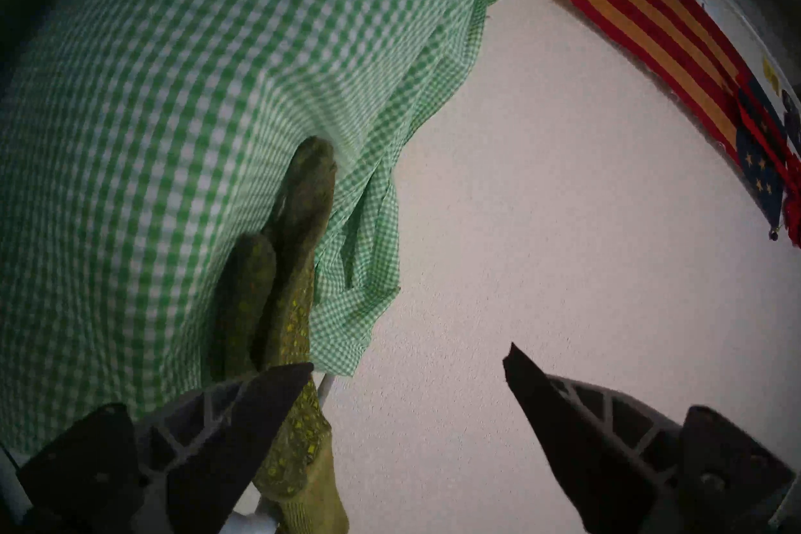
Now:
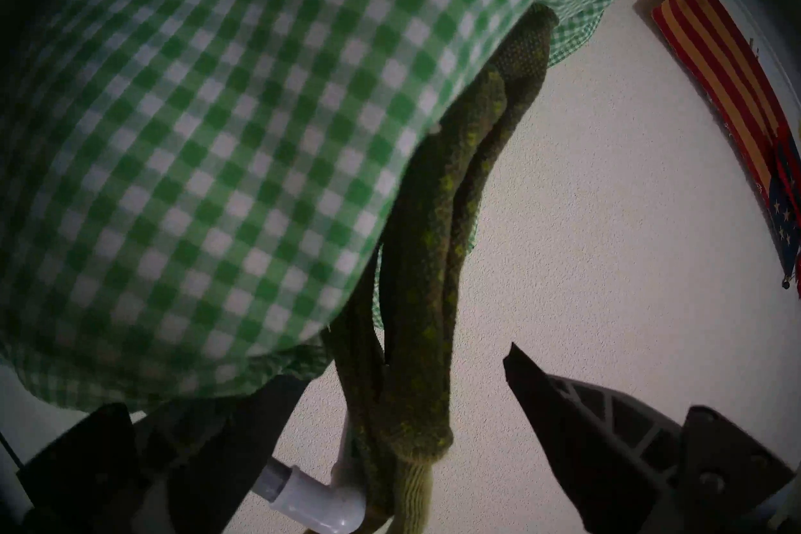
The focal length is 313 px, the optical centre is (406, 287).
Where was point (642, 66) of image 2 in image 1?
[564, 56]
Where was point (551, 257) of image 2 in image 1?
[496, 270]
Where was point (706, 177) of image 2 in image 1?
[656, 150]
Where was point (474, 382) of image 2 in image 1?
[446, 397]
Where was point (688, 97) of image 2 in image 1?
[622, 73]
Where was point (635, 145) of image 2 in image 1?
[566, 141]
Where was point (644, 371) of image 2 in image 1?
[620, 356]
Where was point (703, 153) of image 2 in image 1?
[648, 127]
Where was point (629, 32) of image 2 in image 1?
[545, 24]
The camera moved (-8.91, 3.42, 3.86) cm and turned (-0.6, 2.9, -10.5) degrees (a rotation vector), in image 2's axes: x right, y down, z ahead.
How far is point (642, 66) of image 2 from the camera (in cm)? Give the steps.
Match in image 1: (564, 56)
Lens distortion: too large to triangulate
Depth ≈ 41.2 cm
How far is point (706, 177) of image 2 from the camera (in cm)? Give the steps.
Match in image 1: (656, 150)
Lens distortion: too large to triangulate
Depth ≈ 45.6 cm
